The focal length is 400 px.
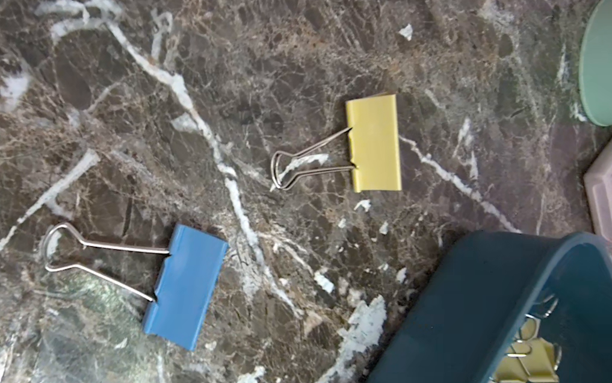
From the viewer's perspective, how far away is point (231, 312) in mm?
214

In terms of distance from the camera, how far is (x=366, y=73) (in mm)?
255

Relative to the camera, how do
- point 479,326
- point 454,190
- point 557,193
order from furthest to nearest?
point 557,193
point 454,190
point 479,326

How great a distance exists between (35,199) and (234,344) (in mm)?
126

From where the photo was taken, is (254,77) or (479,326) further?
(479,326)

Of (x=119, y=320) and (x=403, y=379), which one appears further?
(x=403, y=379)

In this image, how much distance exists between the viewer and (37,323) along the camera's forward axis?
0.495 ft

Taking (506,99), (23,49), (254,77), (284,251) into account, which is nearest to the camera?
(23,49)

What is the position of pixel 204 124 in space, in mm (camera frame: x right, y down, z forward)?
(-50, -30, 191)

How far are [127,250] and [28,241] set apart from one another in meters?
0.043

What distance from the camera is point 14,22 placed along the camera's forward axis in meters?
0.133

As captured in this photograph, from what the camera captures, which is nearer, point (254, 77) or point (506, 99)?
point (254, 77)

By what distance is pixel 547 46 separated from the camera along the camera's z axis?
0.372 m

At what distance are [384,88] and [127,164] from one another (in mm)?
164

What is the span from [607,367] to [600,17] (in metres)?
0.254

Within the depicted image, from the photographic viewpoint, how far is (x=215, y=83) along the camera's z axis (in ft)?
0.630

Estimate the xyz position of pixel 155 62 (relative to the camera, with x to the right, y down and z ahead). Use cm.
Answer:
(-6.8, -5.4, 17.1)

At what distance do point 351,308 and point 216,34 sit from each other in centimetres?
17.6

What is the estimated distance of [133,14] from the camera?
16.2cm

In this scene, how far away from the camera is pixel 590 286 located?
337 mm

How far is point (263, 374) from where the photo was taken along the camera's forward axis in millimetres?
233

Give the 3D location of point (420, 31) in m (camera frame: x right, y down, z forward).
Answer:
(0.066, -0.093, 0.279)

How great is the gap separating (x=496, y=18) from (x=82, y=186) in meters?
0.299
